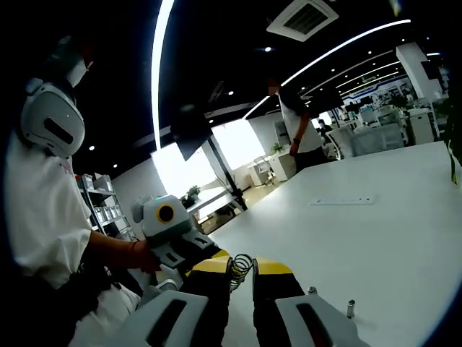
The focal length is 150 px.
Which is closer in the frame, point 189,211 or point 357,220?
point 357,220

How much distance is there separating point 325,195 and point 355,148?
0.604m

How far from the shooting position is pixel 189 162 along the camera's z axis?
4.371 meters

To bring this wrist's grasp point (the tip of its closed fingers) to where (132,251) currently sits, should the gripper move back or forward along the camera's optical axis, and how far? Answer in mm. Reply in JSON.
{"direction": "forward", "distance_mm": 93}

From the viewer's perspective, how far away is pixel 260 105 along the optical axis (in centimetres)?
510.8

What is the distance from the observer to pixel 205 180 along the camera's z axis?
14.885 ft

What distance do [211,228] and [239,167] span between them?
2.610 metres

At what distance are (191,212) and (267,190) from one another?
2.520 m

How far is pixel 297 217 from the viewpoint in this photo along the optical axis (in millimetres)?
574

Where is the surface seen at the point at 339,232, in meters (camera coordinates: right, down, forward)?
(0.294, 0.136, 0.358)

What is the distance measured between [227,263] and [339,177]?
83.5cm

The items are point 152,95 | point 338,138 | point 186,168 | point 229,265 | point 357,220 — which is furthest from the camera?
point 186,168

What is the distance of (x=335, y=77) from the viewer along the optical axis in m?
3.703

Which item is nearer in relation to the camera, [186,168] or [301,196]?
[301,196]

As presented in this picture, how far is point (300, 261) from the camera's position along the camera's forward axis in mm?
346

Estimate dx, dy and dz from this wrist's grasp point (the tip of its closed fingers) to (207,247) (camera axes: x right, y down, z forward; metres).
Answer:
(-0.043, 0.017, 0.057)

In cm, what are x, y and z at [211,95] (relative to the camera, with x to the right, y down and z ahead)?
(-68.1, -234.9, 349.5)

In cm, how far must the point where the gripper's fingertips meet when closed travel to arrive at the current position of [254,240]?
47.6

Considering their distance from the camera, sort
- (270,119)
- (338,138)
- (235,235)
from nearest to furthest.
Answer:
(235,235)
(338,138)
(270,119)

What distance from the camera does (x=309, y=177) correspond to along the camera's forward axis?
3.173ft

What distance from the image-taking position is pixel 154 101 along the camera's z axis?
6.362 ft

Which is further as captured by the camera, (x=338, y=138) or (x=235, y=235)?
(x=338, y=138)

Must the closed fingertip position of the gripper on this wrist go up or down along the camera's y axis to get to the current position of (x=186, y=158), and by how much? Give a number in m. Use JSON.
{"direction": "up", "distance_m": 0.287}

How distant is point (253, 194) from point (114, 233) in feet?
12.030

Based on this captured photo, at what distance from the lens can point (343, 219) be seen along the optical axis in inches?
15.57

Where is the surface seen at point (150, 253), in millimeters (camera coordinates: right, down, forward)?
(-144, 112, 206)

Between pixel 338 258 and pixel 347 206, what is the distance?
24.8cm
